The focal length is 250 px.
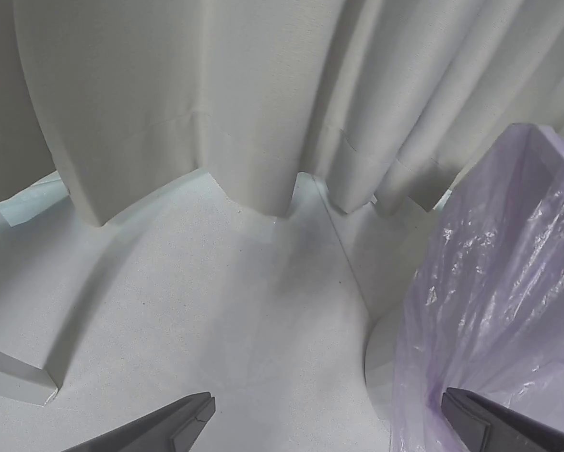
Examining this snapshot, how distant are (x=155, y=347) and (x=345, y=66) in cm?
34.7

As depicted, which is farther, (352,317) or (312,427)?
(352,317)

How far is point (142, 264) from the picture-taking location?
26.4 cm

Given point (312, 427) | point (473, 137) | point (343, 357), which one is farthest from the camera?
point (473, 137)

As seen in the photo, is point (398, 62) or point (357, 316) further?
point (357, 316)

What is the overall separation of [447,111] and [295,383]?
12.54 inches

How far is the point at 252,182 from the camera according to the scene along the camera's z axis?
0.278m

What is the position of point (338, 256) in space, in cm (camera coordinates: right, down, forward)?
(7.2, 3.8, 31.2)

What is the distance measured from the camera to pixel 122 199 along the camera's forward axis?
27.0 centimetres

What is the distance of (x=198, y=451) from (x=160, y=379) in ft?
0.237

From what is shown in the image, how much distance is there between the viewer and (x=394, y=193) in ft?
1.030

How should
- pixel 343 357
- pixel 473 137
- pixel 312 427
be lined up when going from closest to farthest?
1. pixel 312 427
2. pixel 343 357
3. pixel 473 137

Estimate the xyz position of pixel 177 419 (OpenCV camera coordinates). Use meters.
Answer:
(-0.037, 0.061, 0.065)

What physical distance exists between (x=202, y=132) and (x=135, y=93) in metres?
0.095

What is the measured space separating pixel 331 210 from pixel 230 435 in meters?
0.307

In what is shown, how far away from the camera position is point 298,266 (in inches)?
11.56

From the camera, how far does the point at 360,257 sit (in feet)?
1.041

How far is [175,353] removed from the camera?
20.9cm

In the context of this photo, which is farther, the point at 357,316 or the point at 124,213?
the point at 124,213

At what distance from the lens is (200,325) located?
0.231 meters

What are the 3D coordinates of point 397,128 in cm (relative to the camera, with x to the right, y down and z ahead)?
(11.6, -10.5, 23.7)

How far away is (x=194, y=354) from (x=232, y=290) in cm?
7.7

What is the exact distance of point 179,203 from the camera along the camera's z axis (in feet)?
1.082
